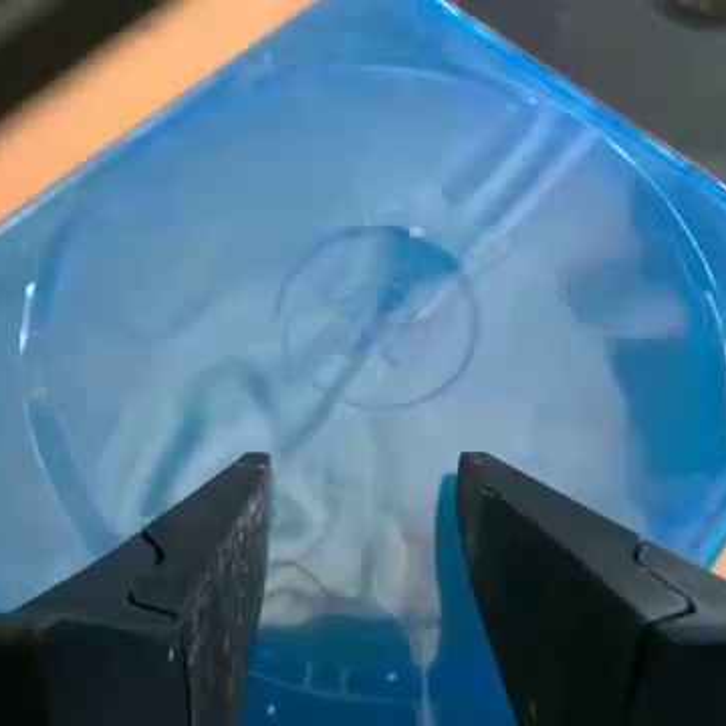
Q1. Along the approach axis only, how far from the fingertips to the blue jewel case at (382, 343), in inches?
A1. About 1.1 in

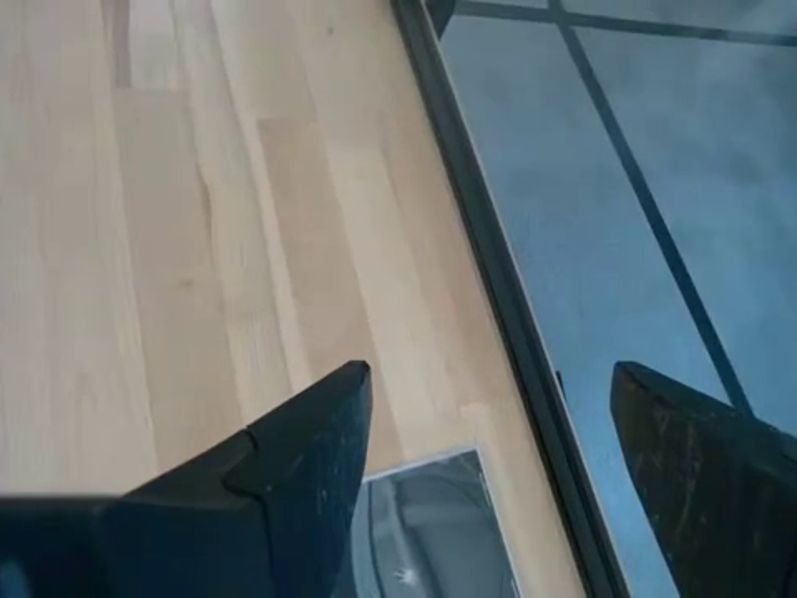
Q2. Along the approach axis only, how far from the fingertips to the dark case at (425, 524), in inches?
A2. About 6.8 in

